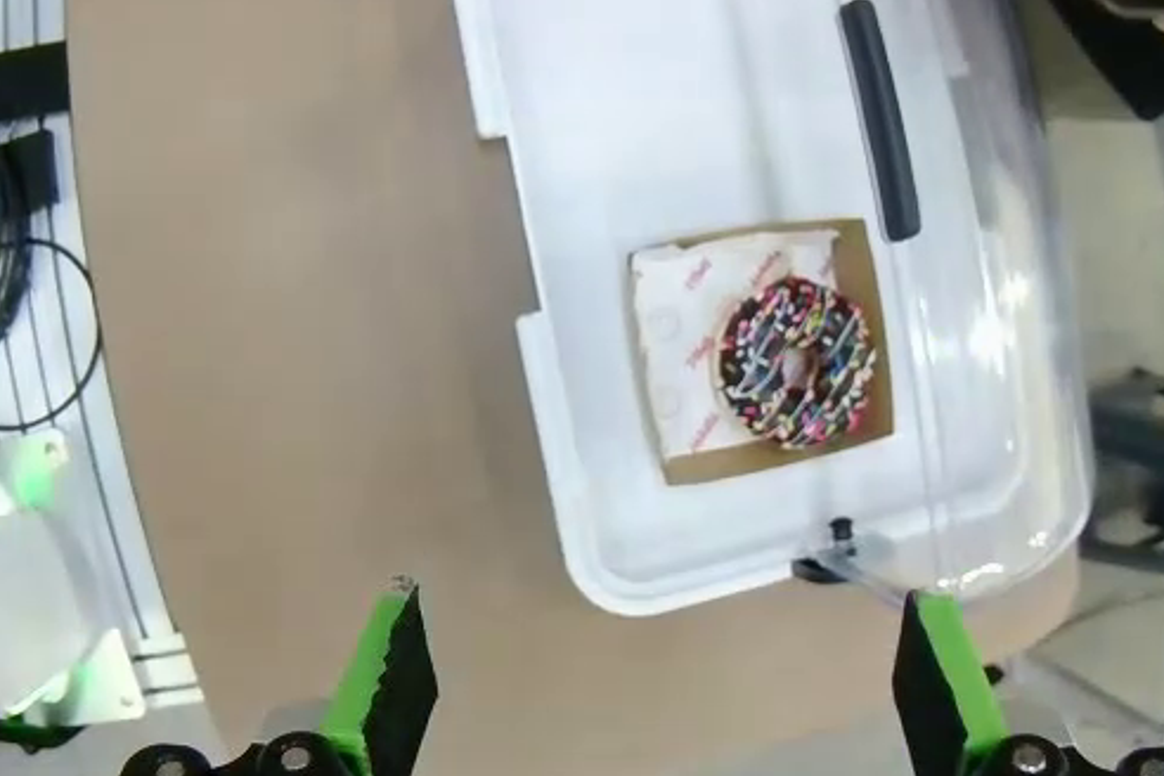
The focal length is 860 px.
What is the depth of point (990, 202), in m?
0.506
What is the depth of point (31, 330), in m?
0.558
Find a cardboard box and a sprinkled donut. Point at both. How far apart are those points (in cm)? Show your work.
Cardboard box: at (850, 247), depth ≈ 47.9 cm
Sprinkled donut: at (798, 358), depth ≈ 47.4 cm
Offset in the image plane ≈ 7.2 cm
Depth offset = 47.9 - 47.4 = 0.5 cm
Distance = √(offset in the image plane² + depth offset²) = √(7.2² + 0.5²) = 7.2 cm
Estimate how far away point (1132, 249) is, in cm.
156.4
